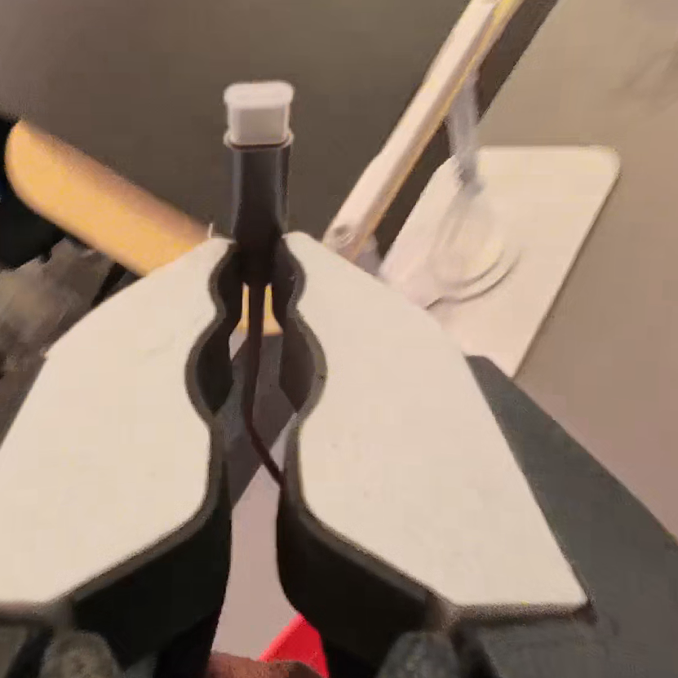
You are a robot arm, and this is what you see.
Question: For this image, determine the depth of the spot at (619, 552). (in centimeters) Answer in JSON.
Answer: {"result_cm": 7.3}

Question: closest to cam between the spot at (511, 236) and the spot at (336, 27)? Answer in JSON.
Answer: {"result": "spot at (336, 27)"}

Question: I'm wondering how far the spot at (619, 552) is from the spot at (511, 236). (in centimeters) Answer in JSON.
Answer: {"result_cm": 49.3}

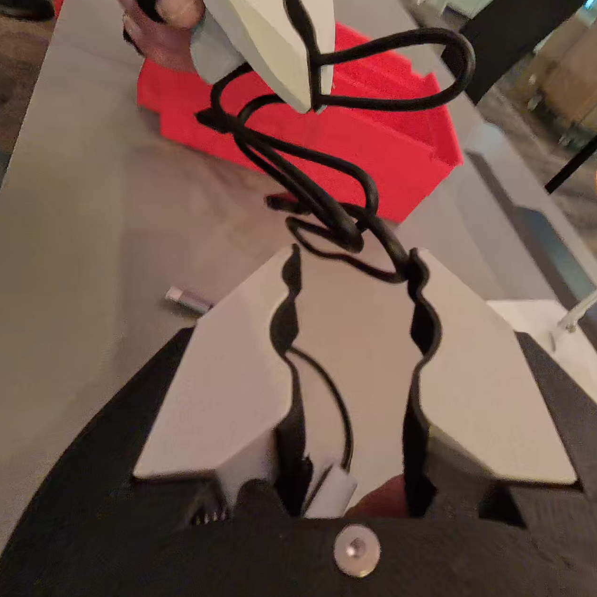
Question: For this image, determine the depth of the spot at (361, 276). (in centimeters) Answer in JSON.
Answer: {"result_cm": 36.6}

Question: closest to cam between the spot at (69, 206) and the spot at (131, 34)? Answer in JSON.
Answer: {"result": "spot at (131, 34)"}

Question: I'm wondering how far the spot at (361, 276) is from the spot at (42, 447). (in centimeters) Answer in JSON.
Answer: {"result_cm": 26.1}

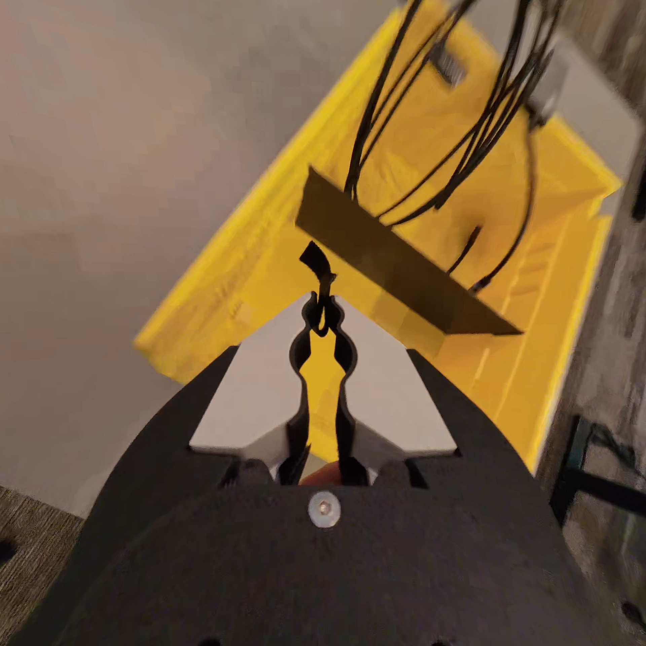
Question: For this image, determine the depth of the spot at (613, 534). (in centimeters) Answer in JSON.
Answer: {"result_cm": 128.3}

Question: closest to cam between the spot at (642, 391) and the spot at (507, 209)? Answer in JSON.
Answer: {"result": "spot at (507, 209)"}

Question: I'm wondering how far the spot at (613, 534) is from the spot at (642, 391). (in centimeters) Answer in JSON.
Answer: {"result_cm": 73.8}

